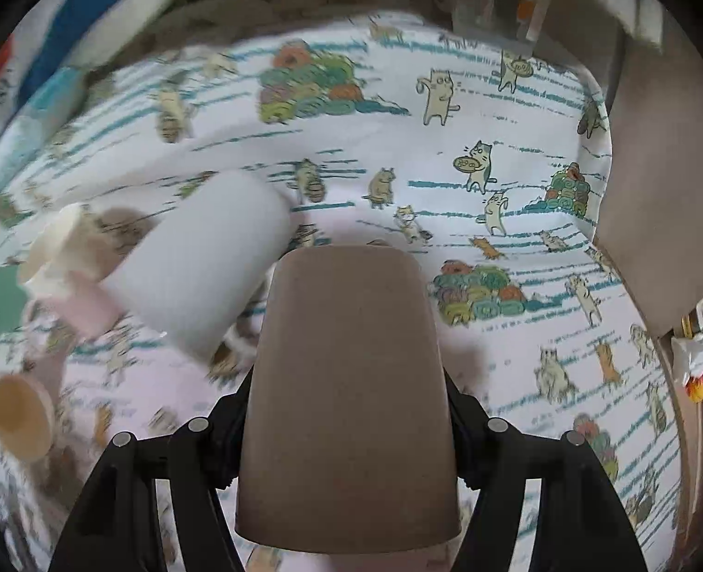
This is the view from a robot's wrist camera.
[request] What's the length of the vector from the brown cup near column 348, row 389 to the spot at column 543, row 441?
[reply] Approx. 6.5 centimeters
[request] Determine the distance from the spot at column 368, row 133 to the spot at column 376, row 170.
[reply] Approx. 3.8 centimeters
[request] What depth does the camera see the brown cup near column 348, row 389 at?
[reply] Approx. 7.4 centimeters
